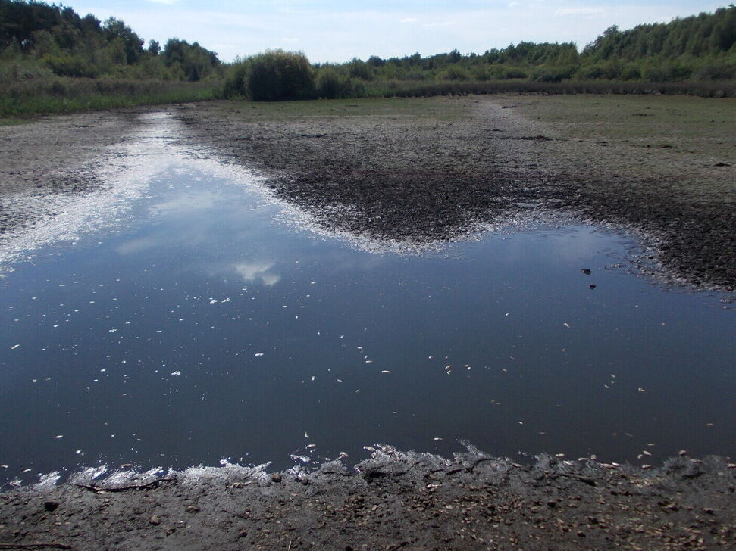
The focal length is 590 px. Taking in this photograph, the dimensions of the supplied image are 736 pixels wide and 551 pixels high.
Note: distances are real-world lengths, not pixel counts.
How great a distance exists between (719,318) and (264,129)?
1907 cm

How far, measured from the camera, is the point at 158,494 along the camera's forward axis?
11.1 feet

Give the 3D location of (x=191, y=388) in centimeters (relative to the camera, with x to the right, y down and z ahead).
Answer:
(-137, 88, 455)

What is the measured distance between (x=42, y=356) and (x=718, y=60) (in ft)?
207

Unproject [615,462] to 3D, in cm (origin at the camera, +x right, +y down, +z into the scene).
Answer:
(155, 117, 367)

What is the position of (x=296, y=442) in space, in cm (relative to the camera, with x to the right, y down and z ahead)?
(-48, 112, 392)

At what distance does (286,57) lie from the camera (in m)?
45.6

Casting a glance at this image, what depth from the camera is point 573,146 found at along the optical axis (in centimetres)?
1571

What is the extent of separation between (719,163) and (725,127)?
786 centimetres

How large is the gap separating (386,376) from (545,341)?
5.22 ft

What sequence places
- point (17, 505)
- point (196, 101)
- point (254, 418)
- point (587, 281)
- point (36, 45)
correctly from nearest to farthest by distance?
point (17, 505), point (254, 418), point (587, 281), point (196, 101), point (36, 45)

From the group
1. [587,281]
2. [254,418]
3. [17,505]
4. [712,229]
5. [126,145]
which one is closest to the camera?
[17,505]

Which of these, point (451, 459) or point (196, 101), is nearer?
point (451, 459)

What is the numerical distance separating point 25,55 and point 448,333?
6222 cm

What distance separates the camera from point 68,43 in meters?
67.3

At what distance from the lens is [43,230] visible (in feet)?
29.0

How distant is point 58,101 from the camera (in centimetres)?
3145

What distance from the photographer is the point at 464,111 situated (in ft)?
96.8

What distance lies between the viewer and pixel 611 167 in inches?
494

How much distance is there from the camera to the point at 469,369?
4.83 m

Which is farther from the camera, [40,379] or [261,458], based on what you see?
[40,379]

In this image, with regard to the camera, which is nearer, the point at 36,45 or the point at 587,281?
the point at 587,281

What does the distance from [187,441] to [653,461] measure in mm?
3008
